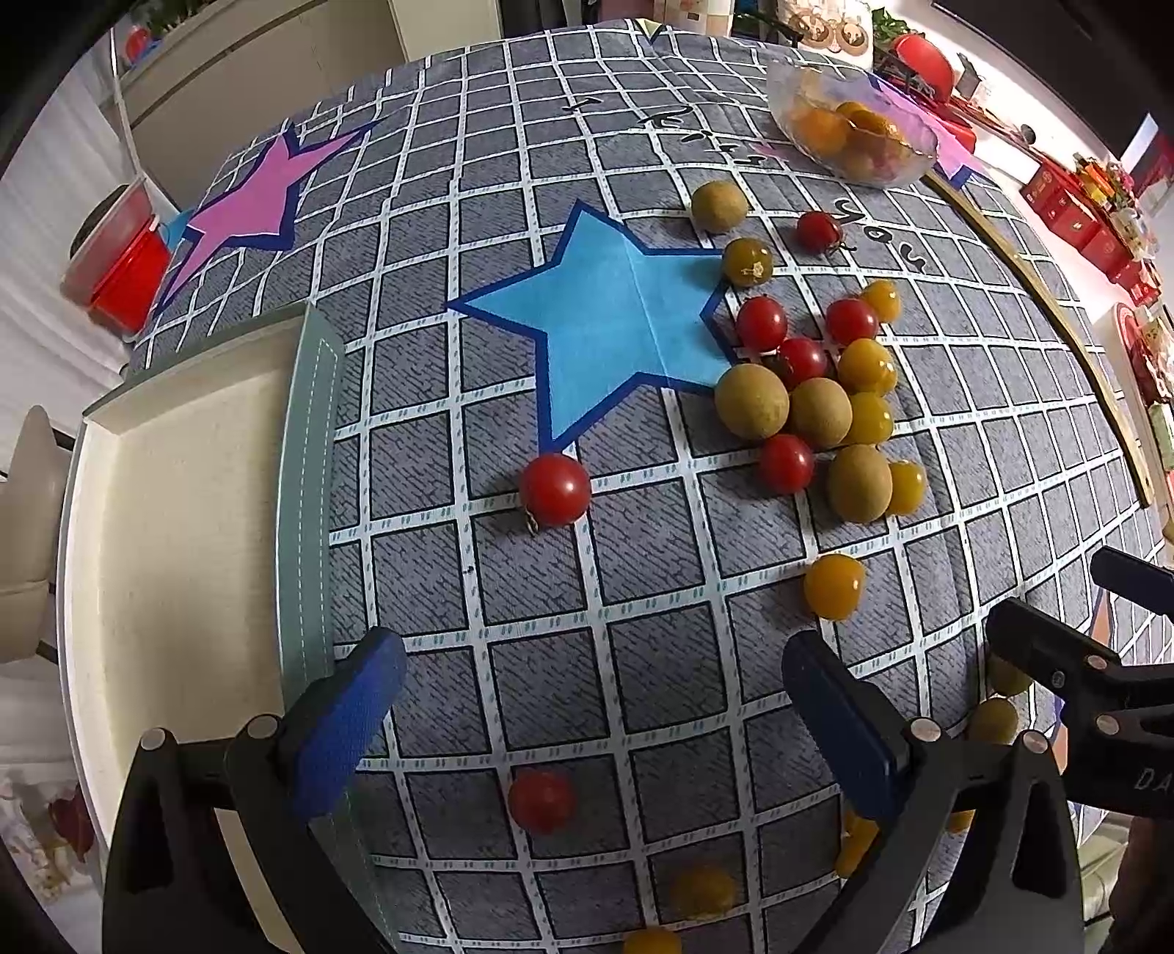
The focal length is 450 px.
need width of the red cherry tomato at pixel (556,485)
Spell it out. -> Twenty-one millimetres.
what is distance between the red cherry tomato at pixel (556,485) and the blue star at pixel (617,312)
Spell it out. -> Eighty-three millimetres.
farther from camera: the blue star at pixel (617,312) or the red cherry tomato at pixel (556,485)? -> The blue star.
